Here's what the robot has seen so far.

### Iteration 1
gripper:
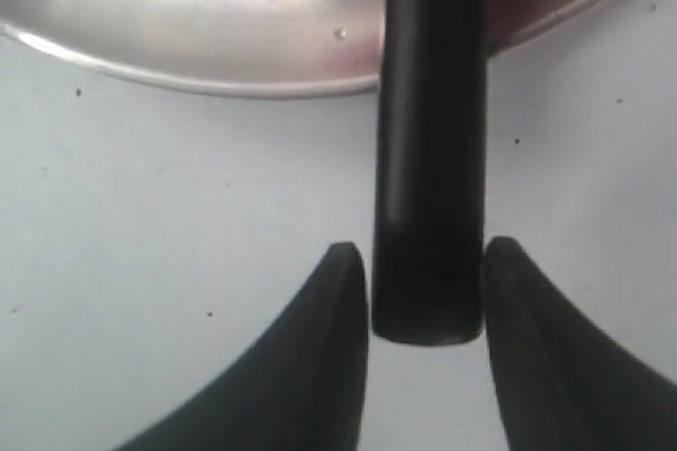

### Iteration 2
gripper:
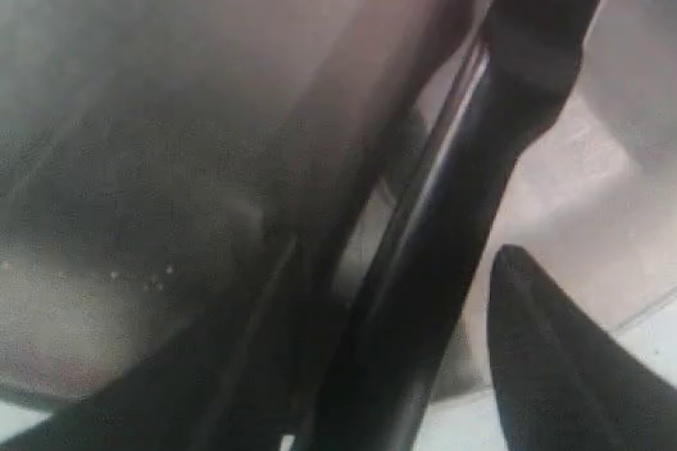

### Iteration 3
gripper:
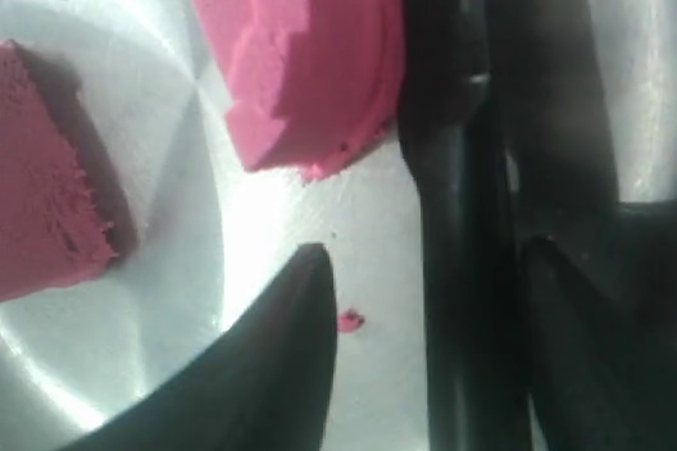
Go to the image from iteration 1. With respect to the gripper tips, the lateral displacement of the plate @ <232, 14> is 4.2 centimeters to the left.
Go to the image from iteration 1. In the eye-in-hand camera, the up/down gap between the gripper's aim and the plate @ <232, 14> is 5.1 centimeters up.
